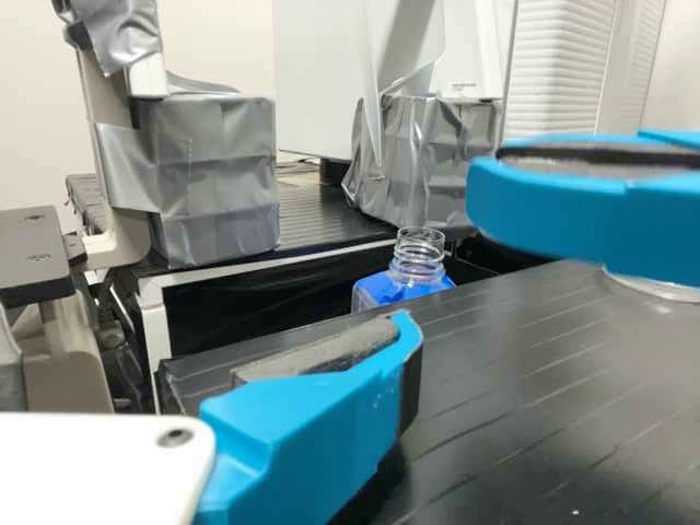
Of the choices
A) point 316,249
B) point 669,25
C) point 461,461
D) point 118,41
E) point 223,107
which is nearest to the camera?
point 461,461

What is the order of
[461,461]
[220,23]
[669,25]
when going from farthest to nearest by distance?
[220,23], [669,25], [461,461]

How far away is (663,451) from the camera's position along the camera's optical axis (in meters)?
0.171

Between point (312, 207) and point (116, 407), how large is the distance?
0.277 m

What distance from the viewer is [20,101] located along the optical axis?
2.856 feet

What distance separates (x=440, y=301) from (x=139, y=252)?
0.680 feet

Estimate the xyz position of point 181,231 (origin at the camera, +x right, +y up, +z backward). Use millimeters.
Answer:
(-116, 22, -329)

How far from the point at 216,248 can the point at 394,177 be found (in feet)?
0.587

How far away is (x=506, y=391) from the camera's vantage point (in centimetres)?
20.4

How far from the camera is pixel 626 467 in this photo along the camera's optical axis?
16.3 cm

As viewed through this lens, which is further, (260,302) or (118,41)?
(260,302)

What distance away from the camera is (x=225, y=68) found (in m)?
1.039

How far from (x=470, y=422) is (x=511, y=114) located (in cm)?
36.9

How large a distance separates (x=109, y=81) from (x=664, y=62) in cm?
68.3

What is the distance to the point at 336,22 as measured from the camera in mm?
551

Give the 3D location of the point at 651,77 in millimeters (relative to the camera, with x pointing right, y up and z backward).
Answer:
(405, 251, -650)

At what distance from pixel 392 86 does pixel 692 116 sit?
1.451ft

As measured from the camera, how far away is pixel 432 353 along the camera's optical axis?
0.762 feet

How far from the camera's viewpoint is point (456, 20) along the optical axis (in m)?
0.428

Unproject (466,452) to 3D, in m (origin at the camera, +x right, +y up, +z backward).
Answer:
(0.041, -0.066, -0.168)

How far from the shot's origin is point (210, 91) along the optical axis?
1.114 ft

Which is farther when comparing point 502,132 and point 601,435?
point 502,132
